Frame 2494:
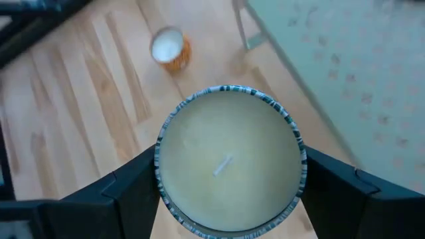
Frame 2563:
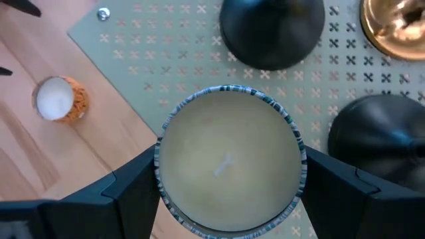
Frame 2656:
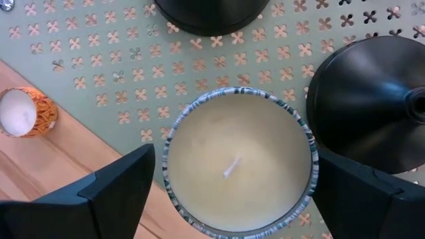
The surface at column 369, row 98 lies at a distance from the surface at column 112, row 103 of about 0.13 m.
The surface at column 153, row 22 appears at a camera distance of 0.12 m.
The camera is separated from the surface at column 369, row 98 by 0.09 m.
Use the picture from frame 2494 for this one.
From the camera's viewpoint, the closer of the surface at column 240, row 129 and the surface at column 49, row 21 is the surface at column 240, row 129.
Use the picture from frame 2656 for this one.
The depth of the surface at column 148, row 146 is 0.10 m.
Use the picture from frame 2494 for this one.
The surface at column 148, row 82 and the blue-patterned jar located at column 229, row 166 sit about 0.30 m from each other.
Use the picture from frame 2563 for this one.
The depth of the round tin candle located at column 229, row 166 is 0.09 m.
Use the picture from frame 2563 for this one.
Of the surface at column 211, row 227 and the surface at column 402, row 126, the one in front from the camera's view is the surface at column 211, row 227.
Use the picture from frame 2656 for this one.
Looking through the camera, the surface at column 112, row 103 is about 0.12 m away.
